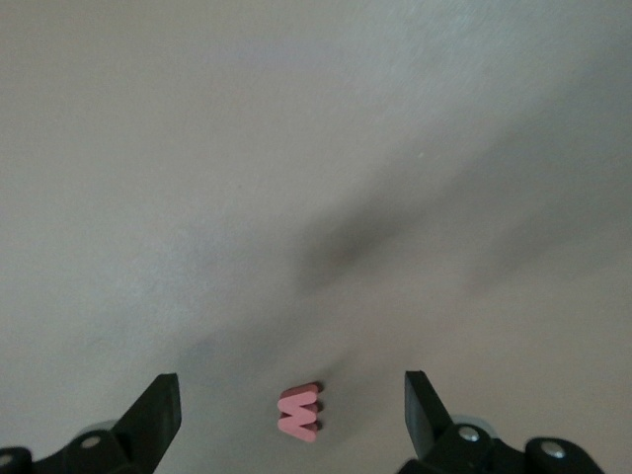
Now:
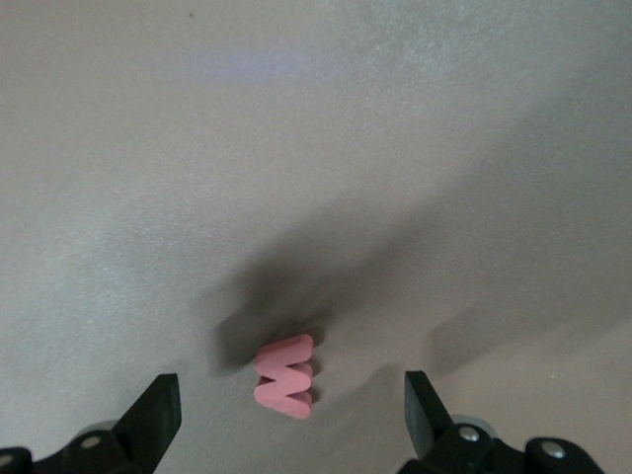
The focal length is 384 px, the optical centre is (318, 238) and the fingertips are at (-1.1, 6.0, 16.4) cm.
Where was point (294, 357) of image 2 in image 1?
[305, 401]
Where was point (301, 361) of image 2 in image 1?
[309, 403]
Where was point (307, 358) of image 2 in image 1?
[314, 401]
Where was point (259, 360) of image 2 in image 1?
[280, 402]
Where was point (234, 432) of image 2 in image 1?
[263, 449]
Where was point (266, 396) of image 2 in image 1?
[285, 426]
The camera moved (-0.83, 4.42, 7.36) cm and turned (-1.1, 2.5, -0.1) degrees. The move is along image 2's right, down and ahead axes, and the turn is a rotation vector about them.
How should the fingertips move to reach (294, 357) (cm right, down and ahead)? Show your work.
Match in image 1: (305, 401)
Lens distortion: small
Corrected for the turn = (305, 401) rotated by (1.1, -2.5, 0.1) degrees = (288, 393)
Parallax in y = 393 - 357 = 36 px
Pixels from centre = 393 - 238 = 155 px
Depth = (focal length * move down - pixels from centre * move ahead) / parallax = (384 * 4.42 - 155 * 7.36) / 36 = (1697.28 - 1140.8) / 36 = 556.48 / 36 = 15.5 cm
Right of the camera = (x - centre x) * depth / focal length = (294 - 318) * 15.5 / 384 = -1.0 cm
Down from the camera = (y - centre y) * depth / focal length = (357 - 238) * 15.5 / 384 = 4.8 cm
Offset = (right, down, depth) - fingertips = (-1.0, 4.8, 15.5) - (-1.1, 6.0, 16.4) = (0.1, -1.2, -0.9) cm
Would the fingertips close on that exact spot? maybe
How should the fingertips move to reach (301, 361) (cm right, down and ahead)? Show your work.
Match in image 1: (309, 403)
Lens distortion: small
Corrected for the turn = (309, 403) rotated by (1.1, -2.5, 0.1) degrees = (292, 395)
Parallax in y = 395 - 361 = 34 px
Pixels from centre = 395 - 238 = 157 px
Depth = (focal length * move down - pixels from centre * move ahead) / parallax = (384 * 4.42 - 157 * 7.36) / 34 = (1697.28 - 1155.52) / 34 = 541.76 / 34 = 15.9 cm
Right of the camera = (x - centre x) * depth / focal length = (301 - 318) * 15.9 / 384 = -0.7 cm
Down from the camera = (y - centre y) * depth / focal length = (361 - 238) * 15.9 / 384 = 5.1 cm
Offset = (right, down, depth) - fingertips = (-0.7, 5.1, 15.9) - (-1.1, 6.0, 16.4) = (0.4, -0.9, -0.5) cm
Would the fingertips close on that exact spot? yes
